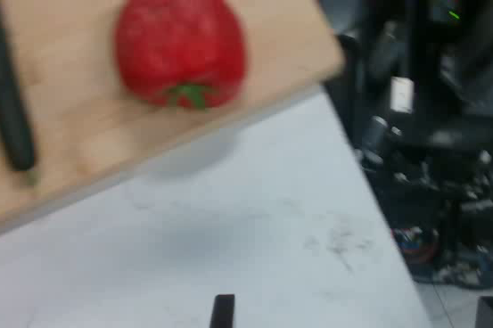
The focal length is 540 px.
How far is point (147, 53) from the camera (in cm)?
31.9
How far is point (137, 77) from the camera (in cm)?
32.7
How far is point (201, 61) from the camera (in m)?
0.318
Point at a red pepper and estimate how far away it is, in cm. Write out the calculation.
Location: (180, 50)
Edges: (114, 54), (246, 54)
Size in the image = 246 - 114 = 132 px
True size ~ 8.1 cm
Depth = focal length * true size / size in the image = 540 * 8.1 / 132 = 33.1 cm
